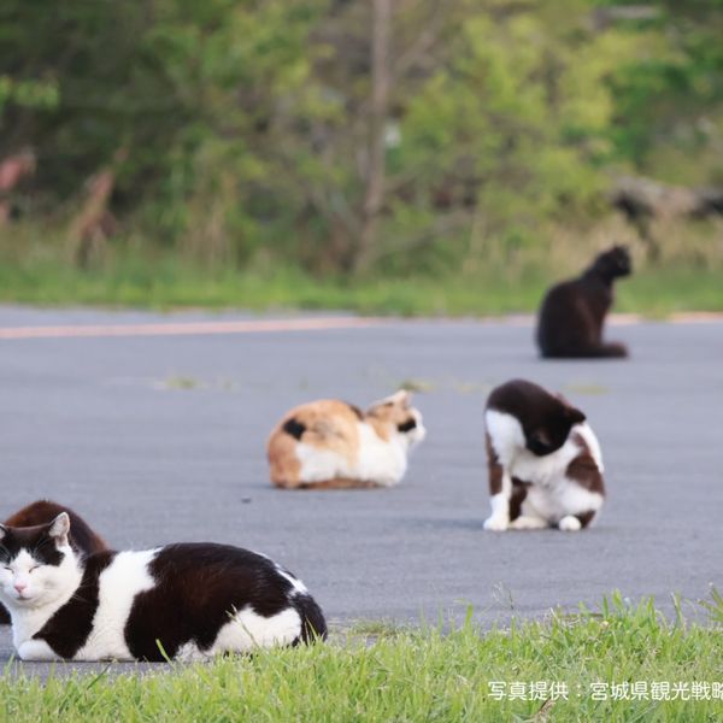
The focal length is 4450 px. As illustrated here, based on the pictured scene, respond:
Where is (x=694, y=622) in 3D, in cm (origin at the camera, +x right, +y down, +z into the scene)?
(109, 86, 1459)

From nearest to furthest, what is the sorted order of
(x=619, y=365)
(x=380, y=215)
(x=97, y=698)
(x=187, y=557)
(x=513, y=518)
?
(x=97, y=698) < (x=187, y=557) < (x=513, y=518) < (x=619, y=365) < (x=380, y=215)

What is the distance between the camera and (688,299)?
67.3 m

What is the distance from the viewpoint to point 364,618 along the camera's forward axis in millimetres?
15602

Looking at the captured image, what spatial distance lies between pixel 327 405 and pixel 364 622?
8776mm

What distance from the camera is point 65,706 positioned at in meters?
11.8

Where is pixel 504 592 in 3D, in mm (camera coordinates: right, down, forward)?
(540, 872, 16797)

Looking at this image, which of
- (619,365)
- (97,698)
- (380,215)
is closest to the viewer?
(97,698)

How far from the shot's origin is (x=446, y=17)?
79.6 meters

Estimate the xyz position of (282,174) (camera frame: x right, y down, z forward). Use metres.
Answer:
(-1.39, -3.31, 78.50)

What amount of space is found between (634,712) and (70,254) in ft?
190

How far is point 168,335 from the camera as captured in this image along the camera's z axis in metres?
49.4

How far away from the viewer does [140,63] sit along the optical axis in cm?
7669

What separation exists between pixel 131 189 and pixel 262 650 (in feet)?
217

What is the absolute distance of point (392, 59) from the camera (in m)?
74.9

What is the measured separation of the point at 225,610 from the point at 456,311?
45.5 m

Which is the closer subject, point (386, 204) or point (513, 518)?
point (513, 518)

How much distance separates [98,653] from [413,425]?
32.7 ft

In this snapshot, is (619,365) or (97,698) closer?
(97,698)

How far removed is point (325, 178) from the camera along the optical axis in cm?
7637

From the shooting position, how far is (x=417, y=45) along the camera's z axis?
75.4 metres

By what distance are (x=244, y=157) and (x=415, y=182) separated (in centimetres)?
317

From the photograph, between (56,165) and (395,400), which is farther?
(56,165)
